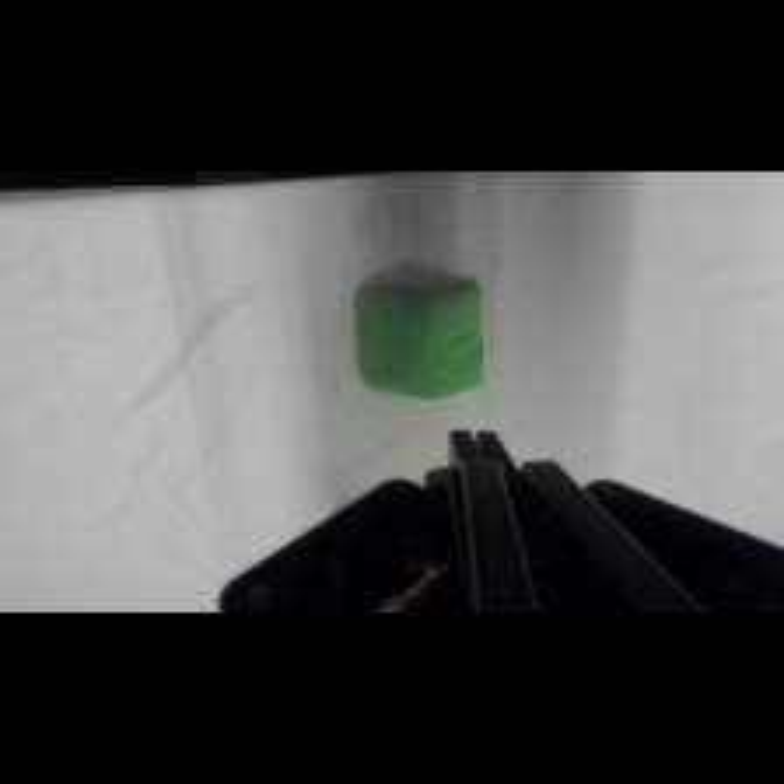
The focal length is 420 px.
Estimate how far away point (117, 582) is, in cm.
38.8
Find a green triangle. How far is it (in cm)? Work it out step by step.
Pixel: (418, 334)
Edge pixels: (418, 267), (418, 397)
Size in the image = 397 - 267 = 130 px
True size: about 10.2 cm
Distance from the camera = focal length * true size / size in the image = 420 * 10.2 / 130 = 33.0 cm
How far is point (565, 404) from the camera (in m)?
0.361
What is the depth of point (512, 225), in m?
0.325
